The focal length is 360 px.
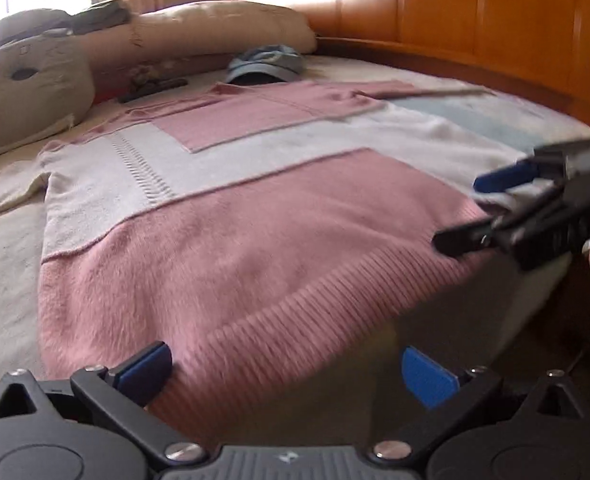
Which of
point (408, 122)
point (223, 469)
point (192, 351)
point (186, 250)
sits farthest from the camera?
point (408, 122)

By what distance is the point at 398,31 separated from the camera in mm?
889

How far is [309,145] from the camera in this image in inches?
13.50

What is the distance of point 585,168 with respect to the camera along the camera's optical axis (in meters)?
0.153

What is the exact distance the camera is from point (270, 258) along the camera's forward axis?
0.199 metres

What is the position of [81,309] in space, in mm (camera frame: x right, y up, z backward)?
(-116, -36, -166)

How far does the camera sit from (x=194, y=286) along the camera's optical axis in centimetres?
18.0

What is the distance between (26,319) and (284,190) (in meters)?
0.199

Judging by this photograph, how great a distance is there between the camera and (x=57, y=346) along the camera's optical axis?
14.2 centimetres

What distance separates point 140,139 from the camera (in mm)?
406

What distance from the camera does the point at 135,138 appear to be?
16.22 inches

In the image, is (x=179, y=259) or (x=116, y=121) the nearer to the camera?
(x=179, y=259)

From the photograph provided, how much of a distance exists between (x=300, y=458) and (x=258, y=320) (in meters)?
0.107

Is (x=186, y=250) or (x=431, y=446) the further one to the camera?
(x=186, y=250)

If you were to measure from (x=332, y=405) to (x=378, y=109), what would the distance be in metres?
0.401

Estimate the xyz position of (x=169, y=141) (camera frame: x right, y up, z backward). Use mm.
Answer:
(-146, 117, -387)

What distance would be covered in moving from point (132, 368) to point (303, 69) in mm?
840

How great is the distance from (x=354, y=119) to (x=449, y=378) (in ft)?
1.242

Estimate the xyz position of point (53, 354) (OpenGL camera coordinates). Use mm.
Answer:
(-118, -54, -138)

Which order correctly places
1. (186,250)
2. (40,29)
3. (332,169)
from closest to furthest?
(186,250)
(332,169)
(40,29)

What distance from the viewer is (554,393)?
0.071 m

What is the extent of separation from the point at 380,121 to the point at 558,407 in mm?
399

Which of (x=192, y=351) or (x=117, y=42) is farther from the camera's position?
(x=117, y=42)
